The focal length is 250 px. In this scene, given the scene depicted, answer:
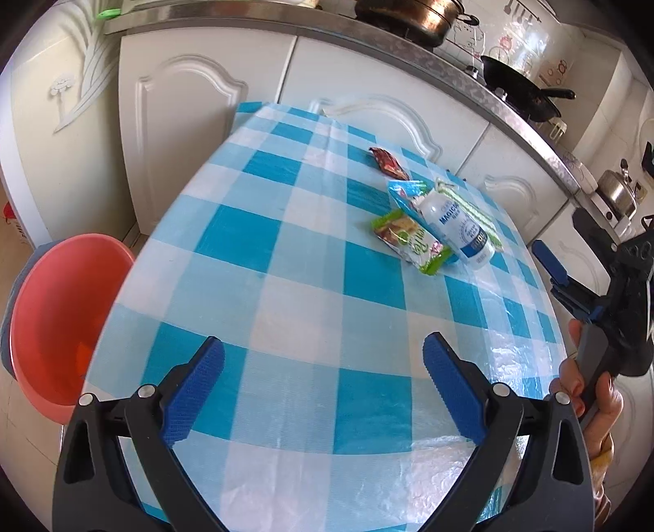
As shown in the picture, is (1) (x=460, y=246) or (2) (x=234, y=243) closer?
(2) (x=234, y=243)

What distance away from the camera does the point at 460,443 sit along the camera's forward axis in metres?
0.135

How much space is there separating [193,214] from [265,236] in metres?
0.063

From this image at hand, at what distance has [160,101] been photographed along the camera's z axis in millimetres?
363

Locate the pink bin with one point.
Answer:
[53, 323]

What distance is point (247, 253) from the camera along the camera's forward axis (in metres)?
0.178

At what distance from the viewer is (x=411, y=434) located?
0.438 feet

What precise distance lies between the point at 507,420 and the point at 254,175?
263 millimetres

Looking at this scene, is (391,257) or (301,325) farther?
(391,257)

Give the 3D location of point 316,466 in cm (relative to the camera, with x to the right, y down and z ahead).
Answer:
(-0.4, 11.1, 10.7)

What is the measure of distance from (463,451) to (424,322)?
11.8 centimetres

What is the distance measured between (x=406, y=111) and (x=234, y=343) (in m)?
0.480

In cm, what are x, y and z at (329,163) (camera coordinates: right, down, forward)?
(0.8, -13.1, 29.8)

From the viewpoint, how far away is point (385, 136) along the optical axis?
1.448 ft

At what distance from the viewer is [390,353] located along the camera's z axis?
16.7 centimetres

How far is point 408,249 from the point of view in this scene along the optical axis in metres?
0.220

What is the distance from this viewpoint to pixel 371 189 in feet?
0.964

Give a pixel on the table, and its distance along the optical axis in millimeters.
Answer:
[285, 310], 162 millimeters

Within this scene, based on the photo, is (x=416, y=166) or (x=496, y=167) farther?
(x=496, y=167)
